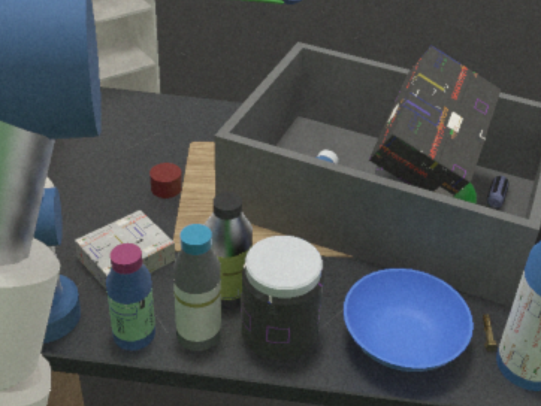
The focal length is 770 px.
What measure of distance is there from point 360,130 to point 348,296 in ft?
1.18

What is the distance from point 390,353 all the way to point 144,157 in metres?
0.45

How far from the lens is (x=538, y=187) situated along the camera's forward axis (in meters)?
0.85

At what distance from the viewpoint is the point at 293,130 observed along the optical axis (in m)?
1.12

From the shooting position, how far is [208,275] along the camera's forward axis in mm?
753

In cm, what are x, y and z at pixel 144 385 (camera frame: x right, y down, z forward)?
(-30.6, 44.5, 192.2)

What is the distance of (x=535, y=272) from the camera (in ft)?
2.32

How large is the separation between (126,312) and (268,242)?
0.512ft

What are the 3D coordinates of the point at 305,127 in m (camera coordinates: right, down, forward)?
(0.052, -0.111, 1.127)

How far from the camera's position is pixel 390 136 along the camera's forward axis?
853 mm

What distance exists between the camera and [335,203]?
88.8 cm

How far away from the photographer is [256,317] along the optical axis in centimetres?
77.4

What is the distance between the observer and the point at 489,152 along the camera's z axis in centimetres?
105.0
